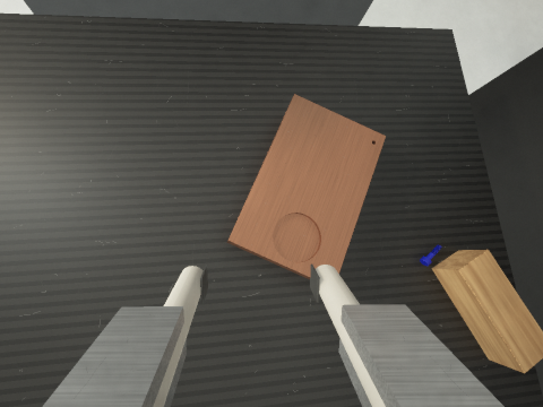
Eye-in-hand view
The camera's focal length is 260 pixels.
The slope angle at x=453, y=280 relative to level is 90 degrees.
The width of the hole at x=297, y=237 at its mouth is 5.4 centimeters.
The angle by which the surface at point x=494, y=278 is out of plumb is 90 degrees.
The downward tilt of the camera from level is 74 degrees.
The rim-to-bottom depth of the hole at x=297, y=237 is 0.5 centimeters.
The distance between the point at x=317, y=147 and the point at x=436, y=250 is 20.5 centimeters.
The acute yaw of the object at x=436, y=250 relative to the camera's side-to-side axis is 41 degrees.
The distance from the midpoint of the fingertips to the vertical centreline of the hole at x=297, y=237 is 7.0 centimeters.
